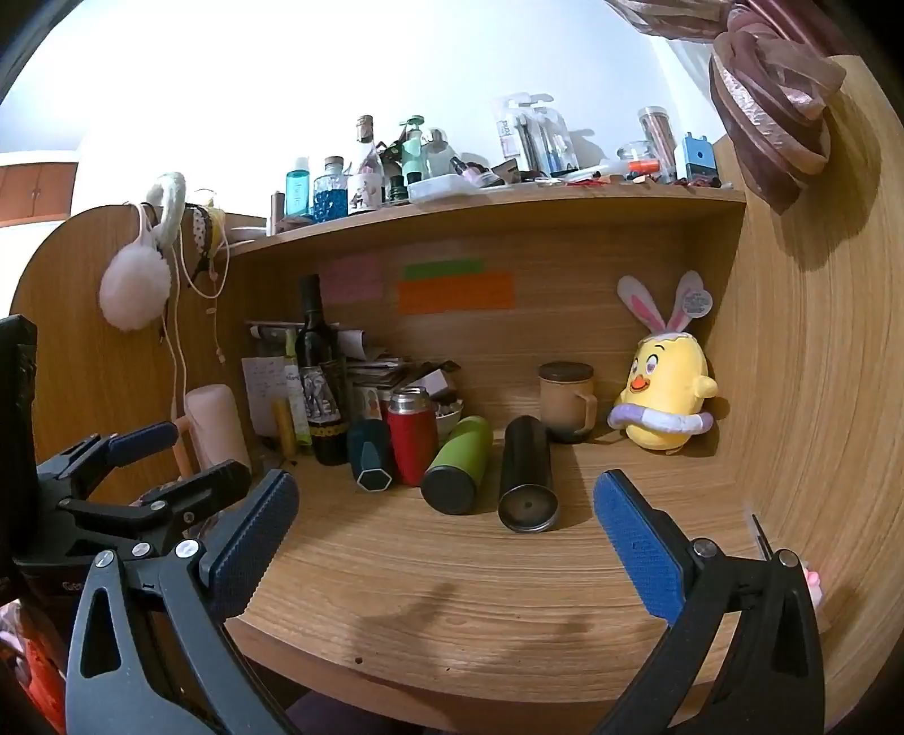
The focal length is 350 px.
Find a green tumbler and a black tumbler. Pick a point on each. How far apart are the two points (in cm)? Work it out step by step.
Green tumbler: at (457, 464), depth ≈ 38.0 cm
Black tumbler: at (526, 472), depth ≈ 35.4 cm
Gap in the image plane ≈ 7.2 cm
Depth gap = 38.0 - 35.4 = 2.6 cm
Distance = √(gap in the image plane² + depth gap²) = √(7.2² + 2.6²) = 7.7 cm
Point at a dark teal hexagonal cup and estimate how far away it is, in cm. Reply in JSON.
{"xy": [370, 455], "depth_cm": 44.2}
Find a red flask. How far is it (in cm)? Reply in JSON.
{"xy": [411, 432], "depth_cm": 43.2}
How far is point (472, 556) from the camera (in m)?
0.311
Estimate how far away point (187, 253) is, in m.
0.410
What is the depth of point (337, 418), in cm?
51.2
